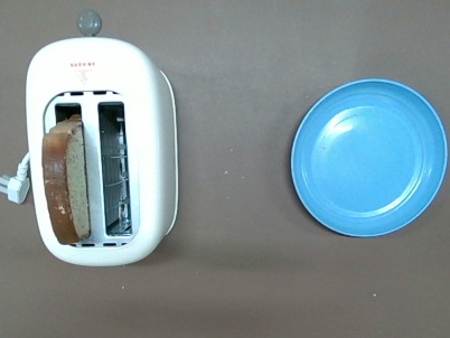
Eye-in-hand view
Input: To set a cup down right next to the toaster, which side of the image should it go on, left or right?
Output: Left
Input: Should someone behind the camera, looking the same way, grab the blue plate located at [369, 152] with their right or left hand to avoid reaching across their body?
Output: Right
